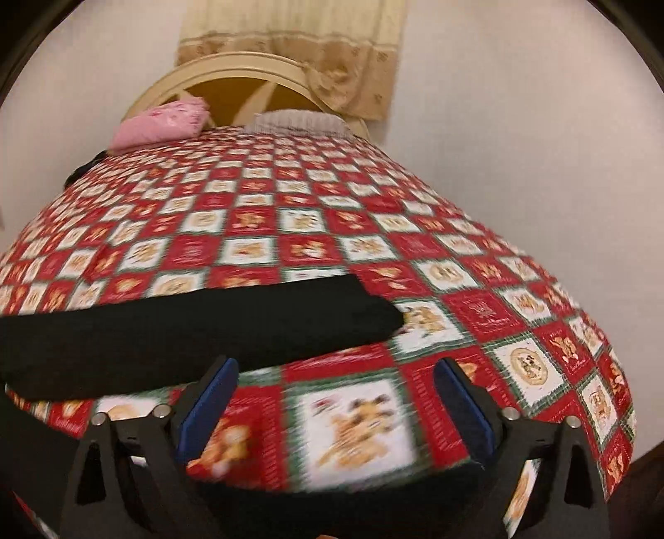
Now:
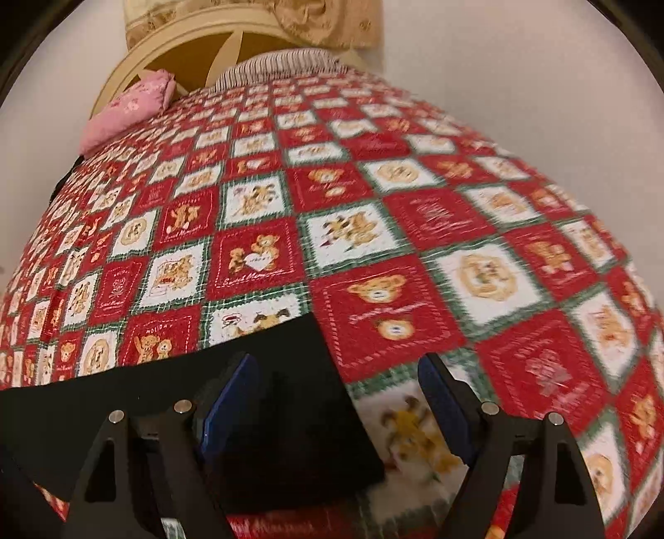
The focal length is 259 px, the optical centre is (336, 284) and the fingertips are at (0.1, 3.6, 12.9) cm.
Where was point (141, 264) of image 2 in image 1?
[215, 240]
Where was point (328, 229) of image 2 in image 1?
[353, 244]
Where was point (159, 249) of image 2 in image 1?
[231, 235]
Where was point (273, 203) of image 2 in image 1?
[317, 226]
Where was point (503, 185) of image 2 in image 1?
[463, 236]
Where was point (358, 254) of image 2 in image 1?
[373, 257]
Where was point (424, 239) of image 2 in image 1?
[410, 255]
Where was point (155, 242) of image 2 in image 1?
[227, 230]
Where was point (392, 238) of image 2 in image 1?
[392, 253]
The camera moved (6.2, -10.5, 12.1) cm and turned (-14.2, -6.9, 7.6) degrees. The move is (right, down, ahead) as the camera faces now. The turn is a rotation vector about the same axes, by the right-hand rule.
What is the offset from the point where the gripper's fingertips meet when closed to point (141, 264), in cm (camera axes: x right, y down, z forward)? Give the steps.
Match in image 1: (215, 240)
Lens distortion: too large to triangulate
Depth by eye ≈ 21.5 cm
Right of the camera ≈ -20.6 cm
Down from the camera ≈ -2.1 cm
From the fingertips = (right, down, depth) - fingertips = (-20.6, -2.1, 21.5) - (0.1, 3.6, 12.9) = (-20.7, -5.7, 8.6) cm
Between the fingers? no
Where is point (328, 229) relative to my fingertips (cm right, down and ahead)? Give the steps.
Match in image 1: (353, 244)
Lens distortion: small
Without the rotation = (353, 244) rotated by (14.2, 6.9, -7.6) degrees = (377, 169)
Disparity in y = 169 - 229 = -60 px
Pixels from centre = 169 - 284 = -115 px
Depth = (focal length * move down - pixels from centre * move ahead) / disparity = (259 * (-10.5) - (-115) * 12.1) / (-60) = (-2719.5 - (-1391.5)) / (-60) = -1328 / (-60) = 22.1 cm
Right of the camera = (x - centre x) * depth / focal length = (328 - 336) * 22.1 / 259 = -0.7 cm
Down from the camera = (y - centre y) * depth / focal length = (229 - 284) * 22.1 / 259 = -4.7 cm
From the fingertips = (right, down, depth) - fingertips = (-0.7, -4.7, 22.1) - (0.1, 3.6, 12.9) = (-0.8, -8.3, 9.2) cm
Between the fingers? no
